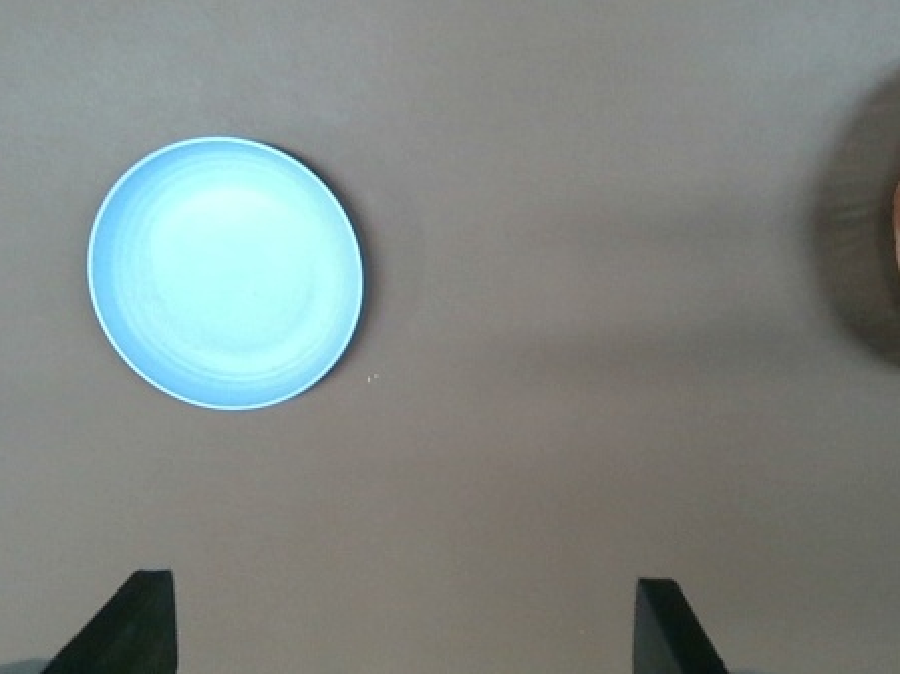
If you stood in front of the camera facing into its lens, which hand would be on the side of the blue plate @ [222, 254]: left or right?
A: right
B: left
A

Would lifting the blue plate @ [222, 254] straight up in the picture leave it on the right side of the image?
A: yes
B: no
B

